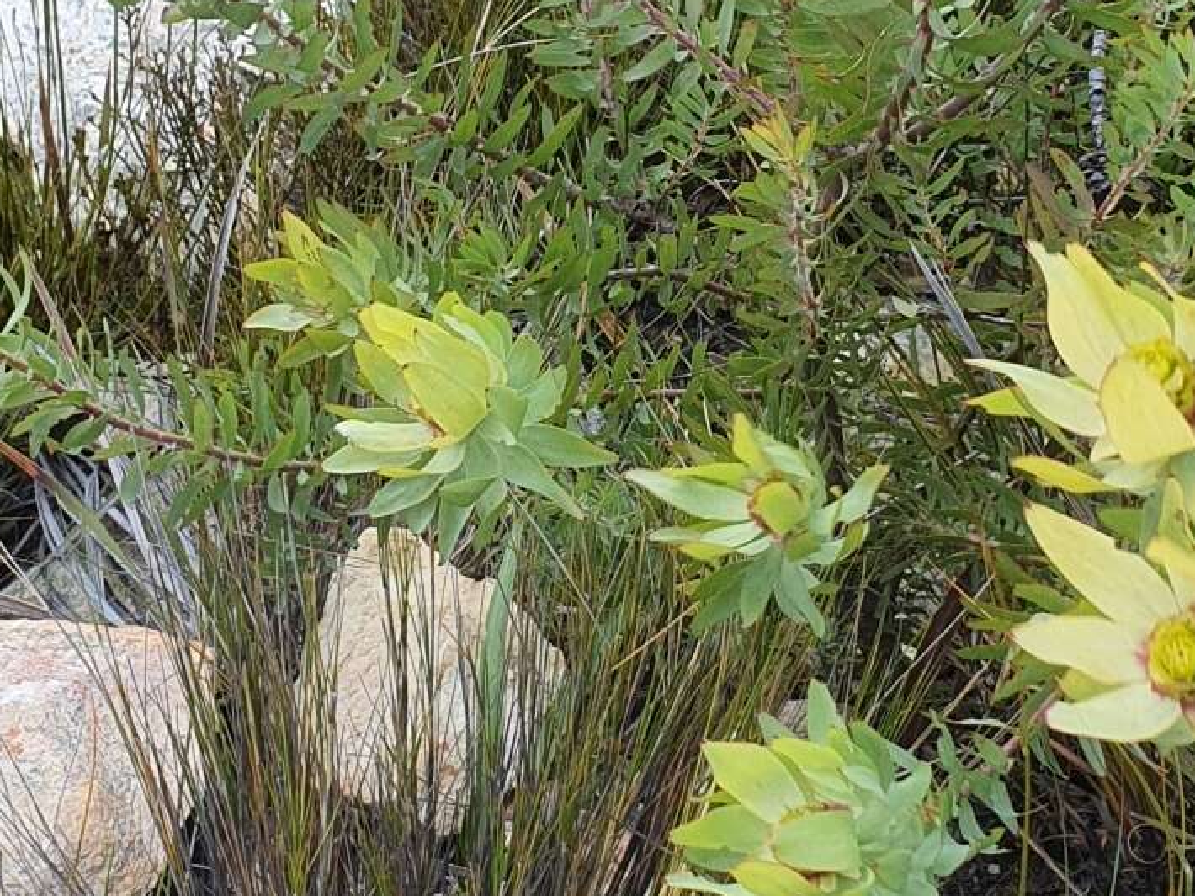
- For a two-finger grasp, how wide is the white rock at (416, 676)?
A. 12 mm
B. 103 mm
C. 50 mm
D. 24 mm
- B. 103 mm
